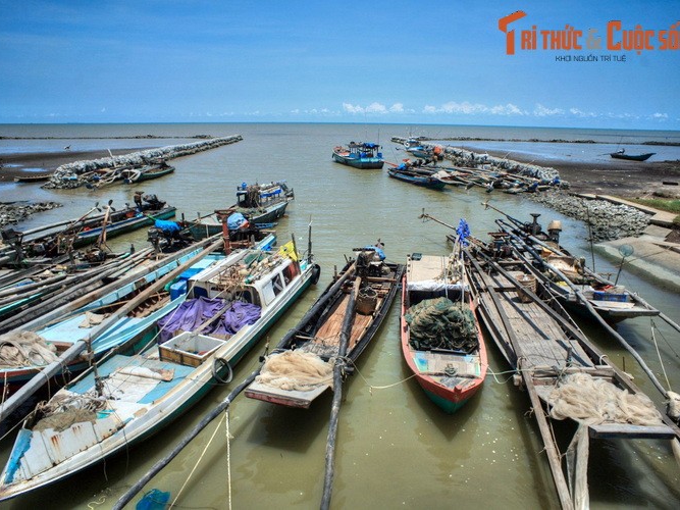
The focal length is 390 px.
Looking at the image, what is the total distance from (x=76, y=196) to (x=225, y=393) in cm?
3906

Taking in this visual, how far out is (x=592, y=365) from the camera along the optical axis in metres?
10.7

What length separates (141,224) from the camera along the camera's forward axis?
26.9m

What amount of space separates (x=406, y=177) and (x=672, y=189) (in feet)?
95.6

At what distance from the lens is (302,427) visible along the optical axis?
10.00m

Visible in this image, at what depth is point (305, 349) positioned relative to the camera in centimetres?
1153

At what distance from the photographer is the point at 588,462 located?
29.8 ft

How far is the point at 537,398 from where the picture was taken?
9.42 meters

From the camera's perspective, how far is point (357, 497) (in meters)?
8.35

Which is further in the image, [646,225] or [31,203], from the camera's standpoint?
[31,203]

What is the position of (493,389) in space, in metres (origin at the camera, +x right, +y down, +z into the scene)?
(4.55, 3.98, 11.71)

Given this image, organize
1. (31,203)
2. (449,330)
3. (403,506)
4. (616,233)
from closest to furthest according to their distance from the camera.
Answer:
(403,506)
(449,330)
(616,233)
(31,203)

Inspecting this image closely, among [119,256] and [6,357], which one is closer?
[6,357]

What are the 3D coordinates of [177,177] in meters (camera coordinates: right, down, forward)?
(-21.17, -10.04, 50.18)

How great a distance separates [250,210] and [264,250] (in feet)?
32.1

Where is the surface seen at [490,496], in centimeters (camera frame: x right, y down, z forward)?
(323, 517, 846)

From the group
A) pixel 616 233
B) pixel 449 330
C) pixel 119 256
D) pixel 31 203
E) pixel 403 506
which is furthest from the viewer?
pixel 31 203

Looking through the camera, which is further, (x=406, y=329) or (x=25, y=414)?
(x=406, y=329)

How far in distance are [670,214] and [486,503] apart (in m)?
32.4

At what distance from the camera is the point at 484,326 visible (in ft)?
48.1

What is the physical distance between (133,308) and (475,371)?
1075 cm

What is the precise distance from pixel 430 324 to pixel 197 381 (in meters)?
6.68

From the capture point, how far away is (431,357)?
11.3 meters
